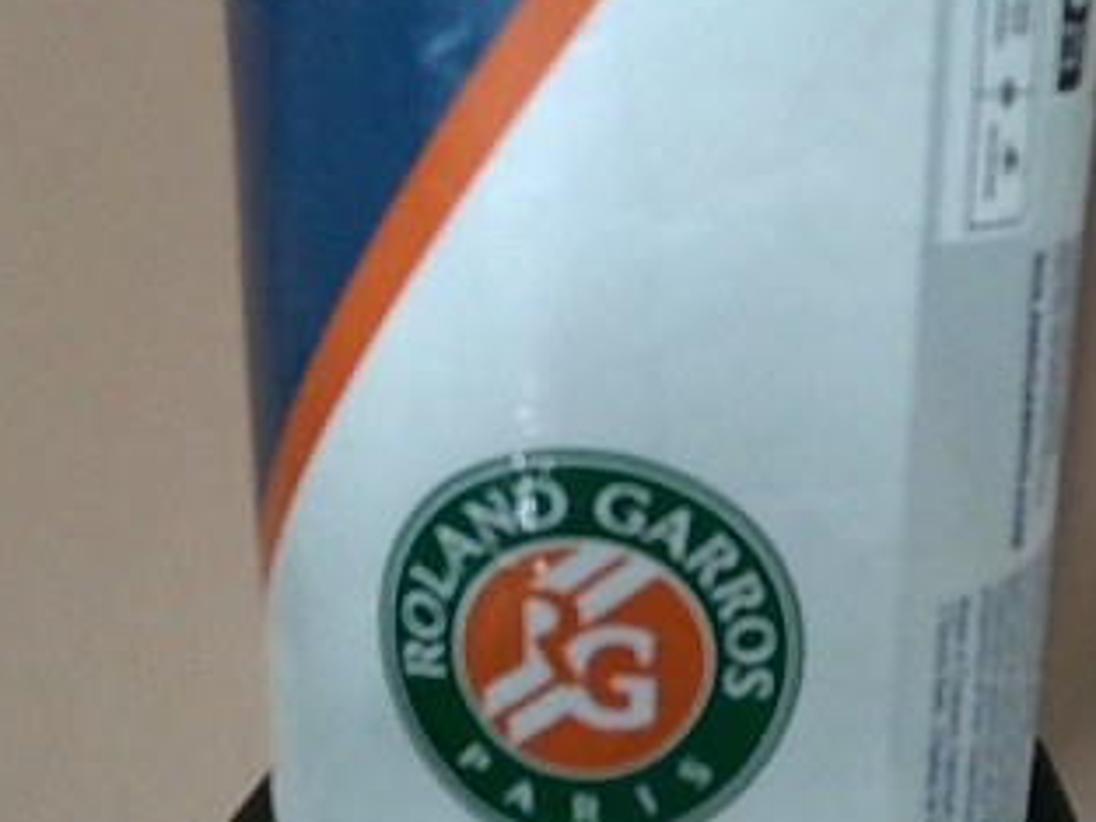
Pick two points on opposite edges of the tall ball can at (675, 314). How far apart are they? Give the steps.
Actual size ≈ 5.8 cm
Edge pixels: (250, 314), (1069, 314)
Apparent size = 1069 − 250 = 819 px
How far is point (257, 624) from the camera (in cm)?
23.7
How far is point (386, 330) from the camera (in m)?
0.09
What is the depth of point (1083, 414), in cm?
20.0
